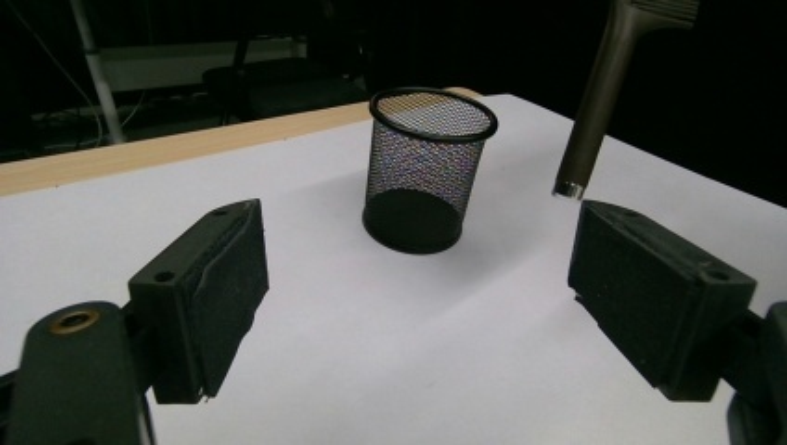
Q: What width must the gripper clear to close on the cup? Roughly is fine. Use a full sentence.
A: The cup is approximately 7 cm in width.
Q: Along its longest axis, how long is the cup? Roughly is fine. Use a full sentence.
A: Taking its longest dimension, the cup measures about 12 cm.
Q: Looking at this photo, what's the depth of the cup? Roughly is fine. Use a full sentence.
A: From where the picture was taken, the cup is about 26 cm away.
